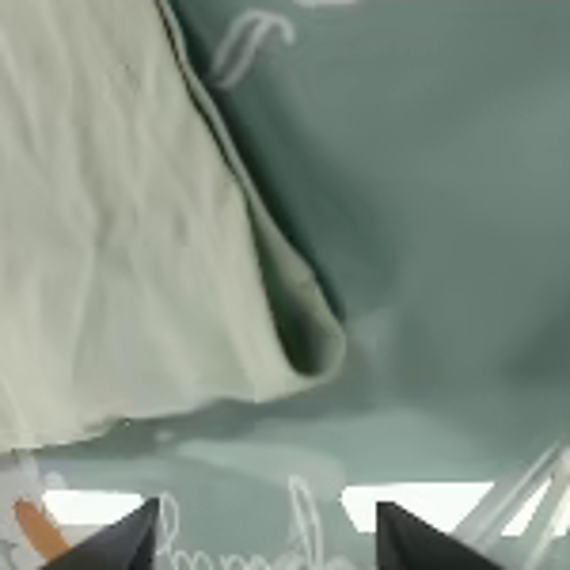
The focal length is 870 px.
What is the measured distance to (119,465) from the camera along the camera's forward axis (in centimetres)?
28.9

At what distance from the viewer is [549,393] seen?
16.2 centimetres

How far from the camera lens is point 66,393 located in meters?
0.29

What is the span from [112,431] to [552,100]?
0.19 meters

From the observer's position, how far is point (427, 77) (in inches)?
5.98

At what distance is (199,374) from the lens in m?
0.23

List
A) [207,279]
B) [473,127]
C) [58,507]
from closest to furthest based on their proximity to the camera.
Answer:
[473,127], [207,279], [58,507]

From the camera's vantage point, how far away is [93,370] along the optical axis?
26.7 cm

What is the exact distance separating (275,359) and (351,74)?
0.07 meters

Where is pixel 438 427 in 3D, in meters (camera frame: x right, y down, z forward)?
(0.033, 0.030, 0.184)

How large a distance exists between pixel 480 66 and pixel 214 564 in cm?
19.3

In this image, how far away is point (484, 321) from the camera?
0.17 metres

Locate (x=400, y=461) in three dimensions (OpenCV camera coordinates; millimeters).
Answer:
(26, 40, 197)

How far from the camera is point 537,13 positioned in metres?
0.14

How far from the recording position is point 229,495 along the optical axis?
0.829ft

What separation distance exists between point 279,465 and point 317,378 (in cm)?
4.0

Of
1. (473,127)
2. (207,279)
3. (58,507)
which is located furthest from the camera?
(58,507)

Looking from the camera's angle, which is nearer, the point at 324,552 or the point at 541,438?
the point at 541,438

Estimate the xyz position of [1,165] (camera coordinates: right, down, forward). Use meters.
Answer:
(-0.081, -0.034, 0.250)

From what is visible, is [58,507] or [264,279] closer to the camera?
[264,279]

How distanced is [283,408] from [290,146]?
7.1 cm

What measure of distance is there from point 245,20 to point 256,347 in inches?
2.91

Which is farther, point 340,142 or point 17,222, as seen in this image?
point 17,222
